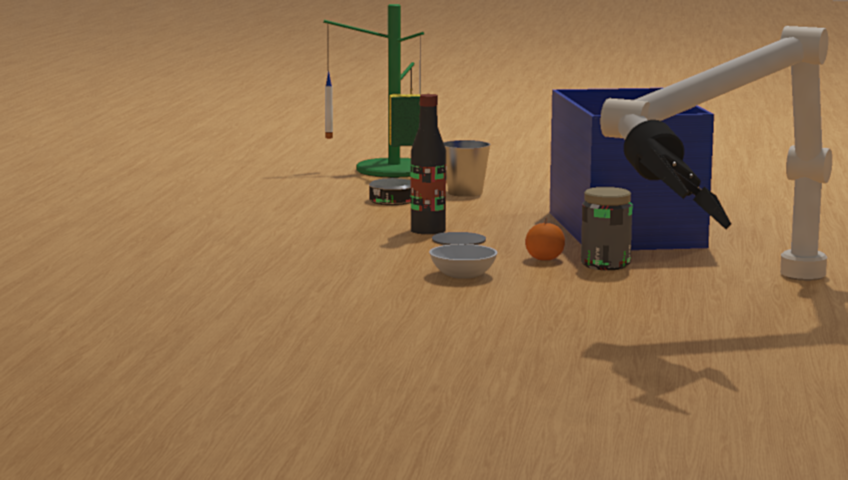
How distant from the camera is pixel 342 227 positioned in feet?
9.564

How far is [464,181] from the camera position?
10.366ft

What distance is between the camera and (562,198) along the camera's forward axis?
2.930 m

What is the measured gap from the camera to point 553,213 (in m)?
3.005

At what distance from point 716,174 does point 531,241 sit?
84.2 cm

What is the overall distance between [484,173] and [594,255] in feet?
1.934

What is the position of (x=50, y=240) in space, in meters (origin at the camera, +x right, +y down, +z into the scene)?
(-0.614, 0.001, 2.812)

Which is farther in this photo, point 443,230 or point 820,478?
point 443,230

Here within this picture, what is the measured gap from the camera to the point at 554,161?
9.795 feet

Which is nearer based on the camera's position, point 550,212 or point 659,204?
point 659,204

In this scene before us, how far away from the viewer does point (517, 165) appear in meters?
3.476

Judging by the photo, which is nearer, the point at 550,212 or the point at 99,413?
the point at 99,413

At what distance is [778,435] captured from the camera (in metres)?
1.906

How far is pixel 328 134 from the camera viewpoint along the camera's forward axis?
337.4 centimetres

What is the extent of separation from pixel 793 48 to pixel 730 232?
524 millimetres

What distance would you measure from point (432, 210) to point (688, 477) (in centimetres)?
114.7

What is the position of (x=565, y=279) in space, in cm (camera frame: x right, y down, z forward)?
(21.3, 5.9, 257.7)
